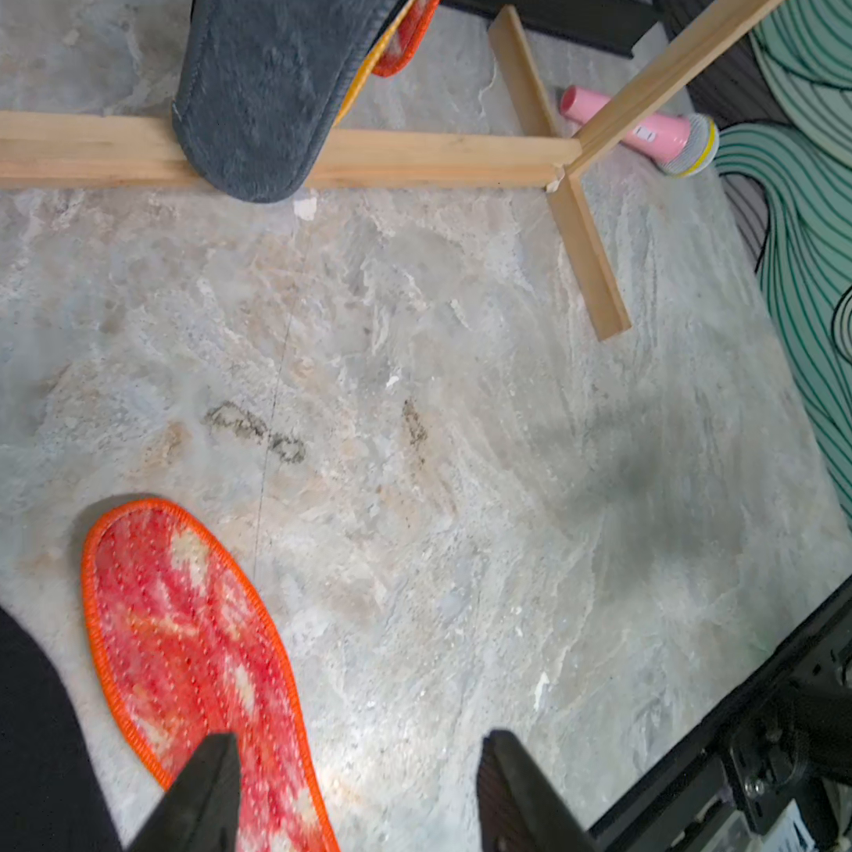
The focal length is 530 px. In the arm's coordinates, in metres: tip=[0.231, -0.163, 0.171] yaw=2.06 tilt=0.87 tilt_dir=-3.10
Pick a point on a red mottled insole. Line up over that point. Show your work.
Red mottled insole: at (189, 654)
Going straight down, the gripper lands at: (189, 678)
Error right in the picture ≈ -0.001 m
Error up in the picture ≈ 0.009 m
Picture right, in the arm's axes = (cos(yaw), sin(yaw)) = (cos(2.06), sin(2.06)) = (-0.470, 0.883)
Picture up, in the arm's axes = (-sin(yaw), cos(yaw)) = (-0.883, -0.470)
Move = error right · picture right + error up · picture up = -0.001 · (-0.470, 0.883) + 0.009 · (-0.883, -0.470) = (-0.007, -0.005) m
New position = tip + move = (0.231, -0.163) + (-0.007, -0.005) = (0.224, -0.168) m
Length of the move = √((-0.007)² + (-0.005)²) = 0.009 m
Already lined up (within 0.02 m)? 0.009 < 0.02, so yes
